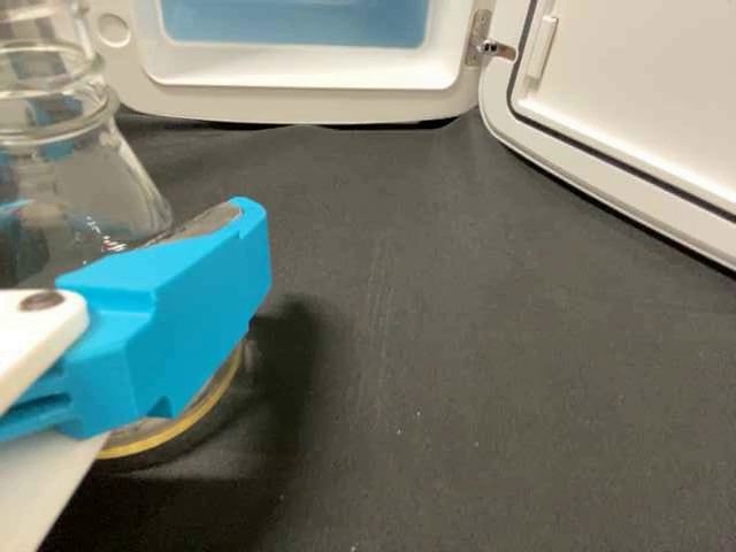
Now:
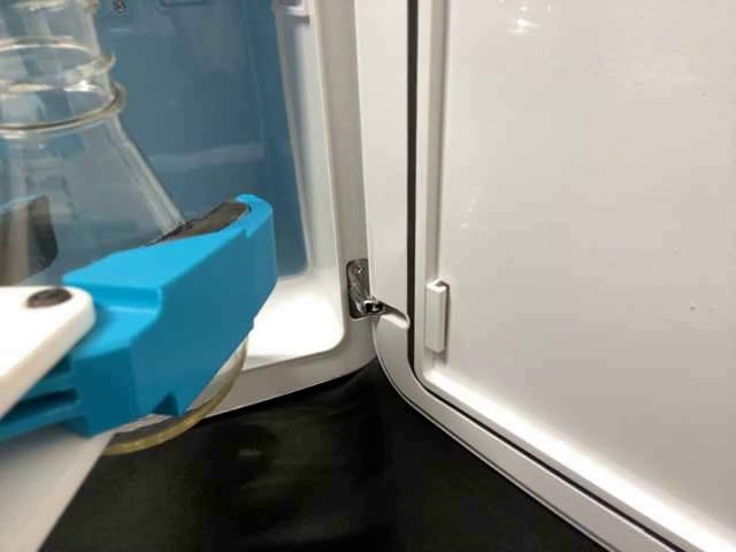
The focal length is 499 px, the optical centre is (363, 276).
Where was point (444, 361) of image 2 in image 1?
[537, 88]
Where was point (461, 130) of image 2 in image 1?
out of view
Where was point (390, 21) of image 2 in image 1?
out of view
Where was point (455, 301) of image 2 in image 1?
[561, 32]
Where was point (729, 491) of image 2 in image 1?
[721, 138]
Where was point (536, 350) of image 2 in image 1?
[614, 59]
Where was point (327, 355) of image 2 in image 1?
[437, 95]
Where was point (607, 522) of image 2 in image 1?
[630, 187]
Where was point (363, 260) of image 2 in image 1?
[489, 13]
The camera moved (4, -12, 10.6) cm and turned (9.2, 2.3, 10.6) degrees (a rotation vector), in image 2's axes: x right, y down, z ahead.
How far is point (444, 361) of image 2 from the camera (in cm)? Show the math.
Same point in image 1: (537, 88)
Lens distortion: small
Corrected for the turn = (537, 88) rotated by (-9.2, -2.3, -10.6) degrees = (479, 151)
Disparity in y = 151 − 361 = -210 px
Pixels from centre = 151 − 276 = -125 px
Depth = (focal length × move down − pixels from centre × move ahead) / disparity = (499 × (-12) − (-125) × 10.6) / (-210) = (-5988 − (-1325)) / (-210) = -4663 / (-210) = 22.2 cm
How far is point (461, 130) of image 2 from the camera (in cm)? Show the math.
Same point in image 1: out of view, so can't triangulate
Depth by eye ≈ 17.3 cm
